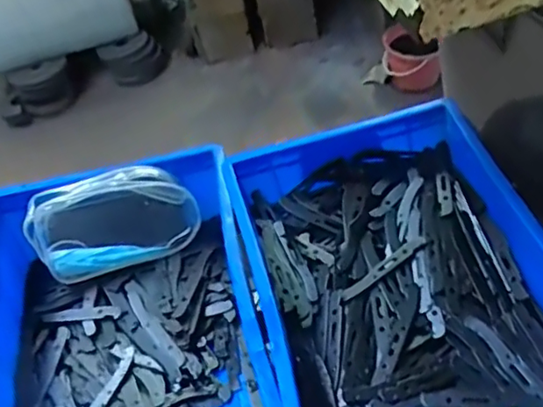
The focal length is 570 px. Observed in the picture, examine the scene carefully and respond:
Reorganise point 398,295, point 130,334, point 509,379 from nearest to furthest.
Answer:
1. point 509,379
2. point 398,295
3. point 130,334

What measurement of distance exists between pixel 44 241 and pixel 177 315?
7.33 inches

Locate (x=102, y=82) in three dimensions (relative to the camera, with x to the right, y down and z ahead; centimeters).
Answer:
(-70.8, -51.0, 243.9)

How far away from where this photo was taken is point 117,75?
2412mm

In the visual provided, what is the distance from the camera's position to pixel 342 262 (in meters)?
0.66

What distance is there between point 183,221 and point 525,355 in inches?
17.24

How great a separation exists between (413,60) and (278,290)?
1.54m

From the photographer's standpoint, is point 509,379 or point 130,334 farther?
point 130,334

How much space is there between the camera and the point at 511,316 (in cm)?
57.9

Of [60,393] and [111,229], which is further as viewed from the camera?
[111,229]

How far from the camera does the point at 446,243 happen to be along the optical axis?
0.65 metres

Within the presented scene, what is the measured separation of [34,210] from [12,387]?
0.666 ft

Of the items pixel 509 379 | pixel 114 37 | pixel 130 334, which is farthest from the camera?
pixel 114 37

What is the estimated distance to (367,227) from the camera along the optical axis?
68.3 centimetres

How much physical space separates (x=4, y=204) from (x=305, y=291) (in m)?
0.38

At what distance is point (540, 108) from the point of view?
532 millimetres

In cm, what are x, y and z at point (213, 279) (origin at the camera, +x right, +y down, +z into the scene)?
(-7.4, 9.7, 73.4)

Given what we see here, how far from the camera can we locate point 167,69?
250.5 centimetres

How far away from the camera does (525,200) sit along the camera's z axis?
2.063 feet

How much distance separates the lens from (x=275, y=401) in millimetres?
478

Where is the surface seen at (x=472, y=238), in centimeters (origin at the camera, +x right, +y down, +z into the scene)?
(23.2, 4.0, 64.5)

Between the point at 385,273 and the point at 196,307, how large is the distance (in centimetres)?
23.4

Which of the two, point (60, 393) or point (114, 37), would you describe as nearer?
point (60, 393)
